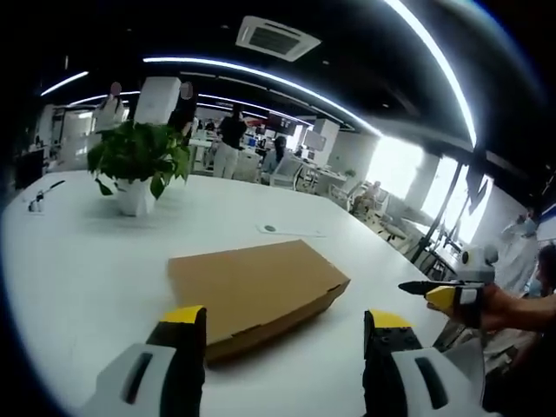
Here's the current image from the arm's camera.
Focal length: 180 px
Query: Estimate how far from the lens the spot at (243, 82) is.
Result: About 3.60 m.
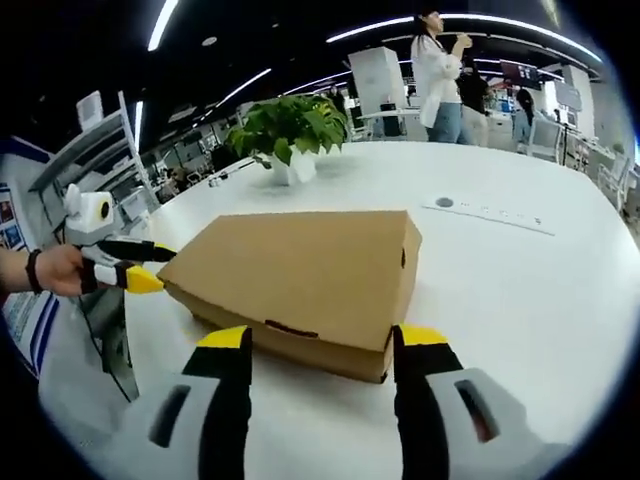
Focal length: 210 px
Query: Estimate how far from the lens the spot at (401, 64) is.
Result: About 4.05 m.
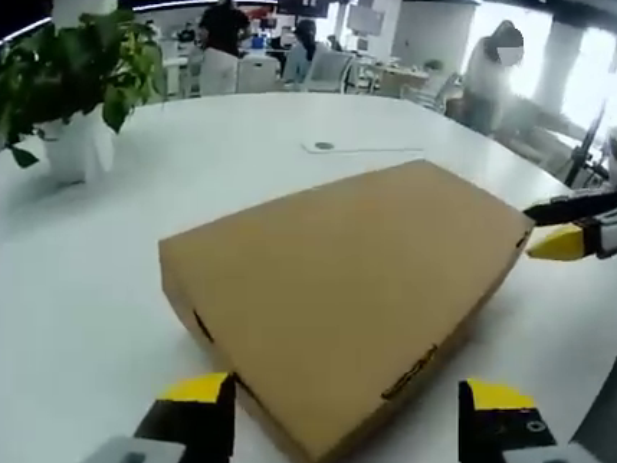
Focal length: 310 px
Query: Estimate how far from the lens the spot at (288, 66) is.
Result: About 2.44 m.
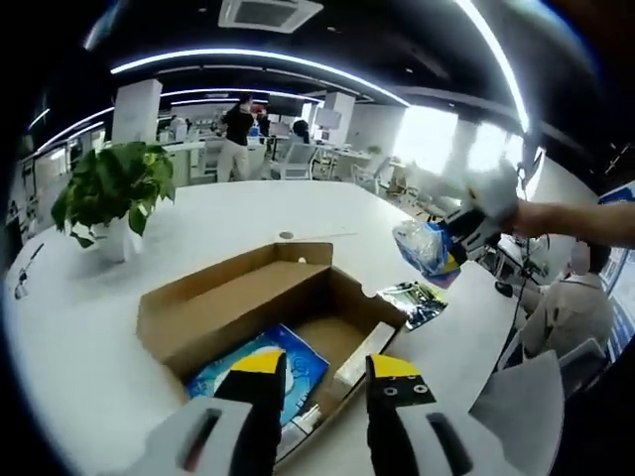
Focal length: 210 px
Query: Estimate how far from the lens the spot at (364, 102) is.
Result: About 4.62 m.
